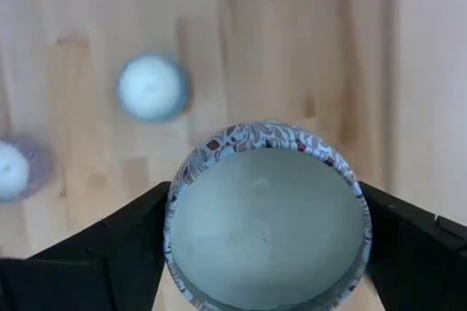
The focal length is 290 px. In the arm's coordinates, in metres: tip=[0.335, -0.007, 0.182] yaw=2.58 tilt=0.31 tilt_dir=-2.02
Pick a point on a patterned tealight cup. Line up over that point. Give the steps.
Patterned tealight cup: at (267, 224)
Where the gripper would land: (267, 199)
Gap right in the image ≈ 0.000 m
Gap up in the image ≈ -0.004 m
Image right, in the arm's axes = (cos(yaw), sin(yaw)) = (cos(2.58), sin(2.58)) = (-0.846, 0.533)
Image up, in the arm's axes = (-sin(yaw), cos(yaw)) = (-0.533, -0.846)
Move = gap right × image right + gap up × image up = 0.000 × (-0.846, 0.533) + (-0.004) × (-0.533, -0.846) = (0.002, 0.003) m
New position = tip + move = (0.335, -0.007) + (0.002, 0.003) = (0.337, -0.004) m
Length of the move = √(0.002² + 0.003²) = 0.004 m
Lined up to begin with (within 0.02 m)? 0.004 < 0.02, so yes
